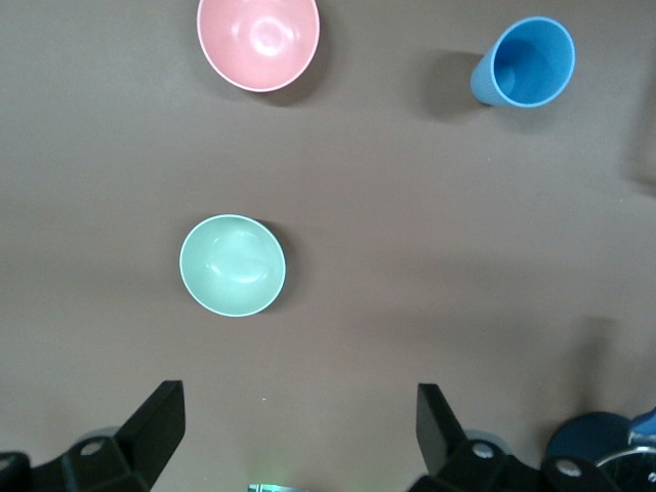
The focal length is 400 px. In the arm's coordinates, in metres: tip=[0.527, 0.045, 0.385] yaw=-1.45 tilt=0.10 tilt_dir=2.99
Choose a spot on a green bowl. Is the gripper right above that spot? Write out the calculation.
Green bowl: at (233, 269)
Where the gripper would land: (327, 230)
Gap right in the image: about -0.134 m
Gap up in the image: about -0.054 m
Image right, in the arm's axes = (cos(yaw), sin(yaw)) = (cos(-1.45), sin(-1.45)) = (0.121, -0.993)
Image up, in the arm's axes = (-sin(yaw), cos(yaw)) = (0.993, 0.121)
Move = gap right * image right + gap up * image up = -0.134 * (0.121, -0.993) + (-0.054) * (0.993, 0.121) = (-0.070, 0.127) m
Target = tip + move = (0.527, 0.045) + (-0.070, 0.127) = (0.457, 0.172) m
Distance to move = sqrt((-0.070)^2 + 0.127^2) = 0.145 m
Lined up (within 0.02 m)? 0.145 >= 0.02, so no
